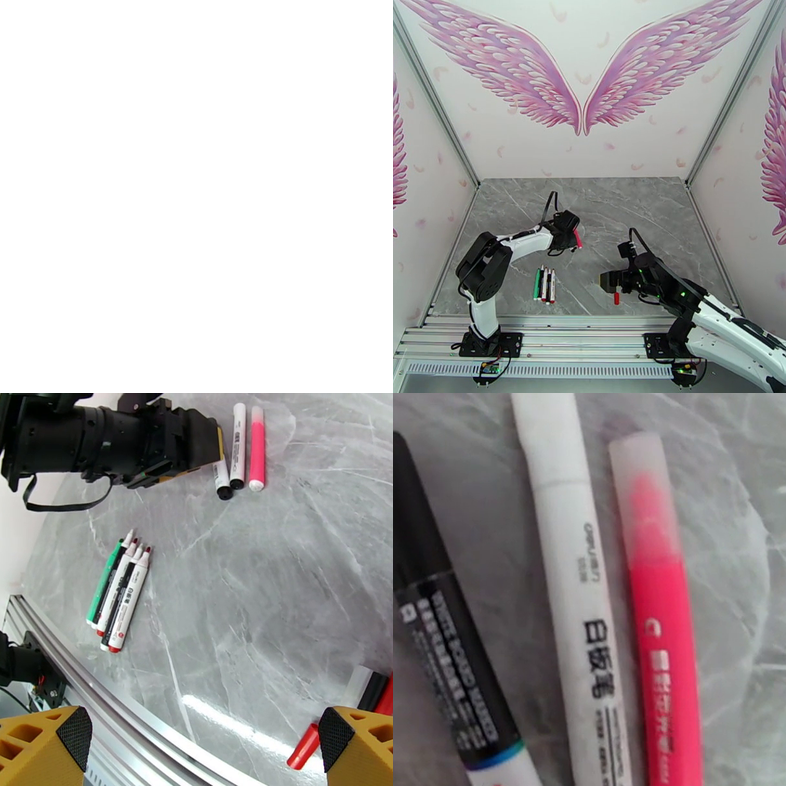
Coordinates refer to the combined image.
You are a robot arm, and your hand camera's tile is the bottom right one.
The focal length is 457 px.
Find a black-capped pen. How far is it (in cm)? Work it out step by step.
Pixel: (441, 636)
Opposite edges: (439, 703), (497, 679)
Size in pixels = √((497 − 439)² + (703 − 679)²) = 63 px
Actual size ≈ 1.4 cm
Depth = focal length × actual size / size in pixels = 457 × 1.4 / 63 = 10.2 cm
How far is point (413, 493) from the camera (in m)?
0.10
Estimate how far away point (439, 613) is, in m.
0.10
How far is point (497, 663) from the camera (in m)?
0.12
